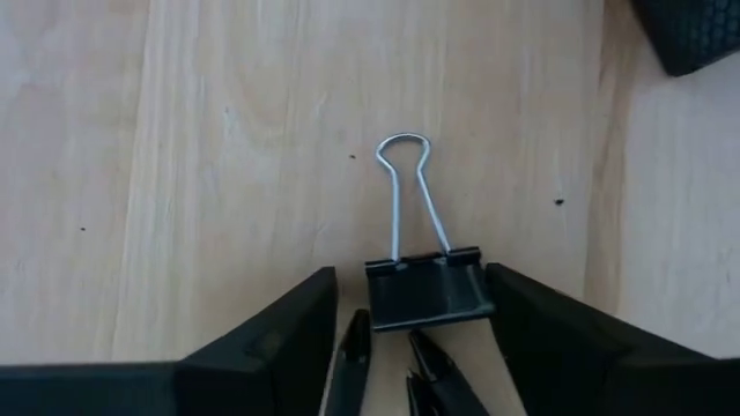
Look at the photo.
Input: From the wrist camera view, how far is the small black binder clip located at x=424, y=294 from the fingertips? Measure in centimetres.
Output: 1.0 centimeters
